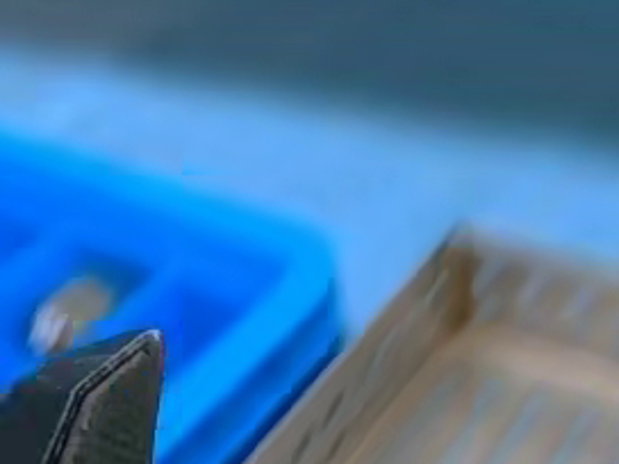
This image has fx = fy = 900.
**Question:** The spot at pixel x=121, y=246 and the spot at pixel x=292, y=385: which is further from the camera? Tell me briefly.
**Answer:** Looks like the spot at pixel x=121, y=246.

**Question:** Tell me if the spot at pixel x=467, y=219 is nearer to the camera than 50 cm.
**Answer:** yes

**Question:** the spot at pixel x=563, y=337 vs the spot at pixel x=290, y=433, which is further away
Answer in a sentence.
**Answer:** That would be the spot at pixel x=563, y=337.

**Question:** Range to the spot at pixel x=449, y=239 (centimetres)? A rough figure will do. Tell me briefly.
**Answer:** Approximately 27 cm.

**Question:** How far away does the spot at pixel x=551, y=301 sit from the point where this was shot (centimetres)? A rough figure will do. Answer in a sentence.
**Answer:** It's 27 cm away.

